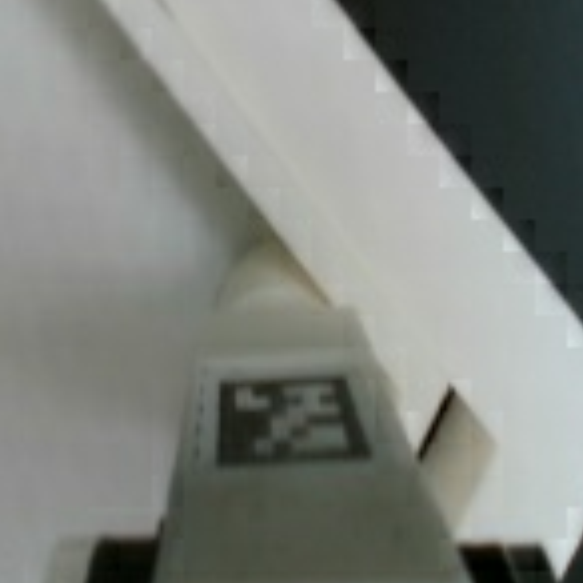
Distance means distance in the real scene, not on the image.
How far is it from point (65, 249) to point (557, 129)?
11.7cm

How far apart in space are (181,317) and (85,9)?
0.154ft

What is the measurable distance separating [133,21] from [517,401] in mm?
86

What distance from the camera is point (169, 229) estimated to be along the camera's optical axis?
0.494 ft

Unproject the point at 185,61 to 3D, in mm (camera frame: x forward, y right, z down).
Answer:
(121, -21, -25)

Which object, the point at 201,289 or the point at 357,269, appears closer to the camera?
the point at 357,269

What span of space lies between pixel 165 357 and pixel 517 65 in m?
0.091

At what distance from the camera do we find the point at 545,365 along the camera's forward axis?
0.127 m

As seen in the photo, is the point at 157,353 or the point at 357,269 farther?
the point at 157,353

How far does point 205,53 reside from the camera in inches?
4.76

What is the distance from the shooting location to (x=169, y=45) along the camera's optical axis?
121 millimetres

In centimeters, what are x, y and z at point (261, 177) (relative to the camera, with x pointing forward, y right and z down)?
(12.4, -0.6, -1.3)

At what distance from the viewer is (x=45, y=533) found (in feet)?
0.533

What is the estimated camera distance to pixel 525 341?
0.127 m

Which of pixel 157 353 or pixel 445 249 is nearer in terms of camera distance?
pixel 445 249

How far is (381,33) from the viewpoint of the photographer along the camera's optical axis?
0.146m

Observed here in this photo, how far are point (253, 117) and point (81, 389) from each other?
0.066 m

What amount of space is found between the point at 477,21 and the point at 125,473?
0.343 ft

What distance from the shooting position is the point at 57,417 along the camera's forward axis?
158 mm

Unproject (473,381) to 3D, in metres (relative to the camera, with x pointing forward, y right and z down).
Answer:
(0.128, 0.036, 0.010)

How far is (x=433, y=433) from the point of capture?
0.439 ft
